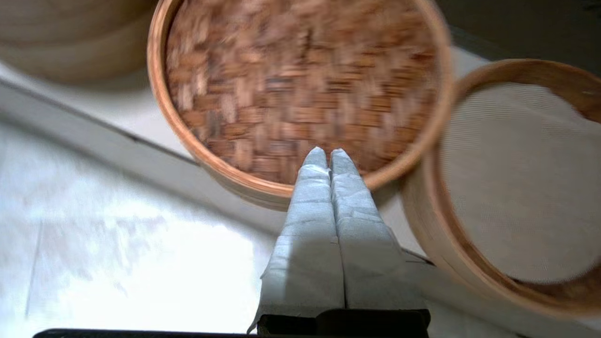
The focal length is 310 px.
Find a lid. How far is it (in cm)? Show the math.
Position in the image: (300, 84)
Opposite edges: (159, 105), (450, 105)
Size in the image = 450 - 159 = 291 px
Physical size ≈ 25.0 cm
Depth = focal length · physical size / size in the image = 310 · 25.0 / 291 = 26.6 cm
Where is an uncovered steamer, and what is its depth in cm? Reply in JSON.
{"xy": [516, 179], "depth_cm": 33.1}
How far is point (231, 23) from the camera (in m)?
0.284
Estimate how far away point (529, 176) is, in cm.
33.3
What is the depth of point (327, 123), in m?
0.271
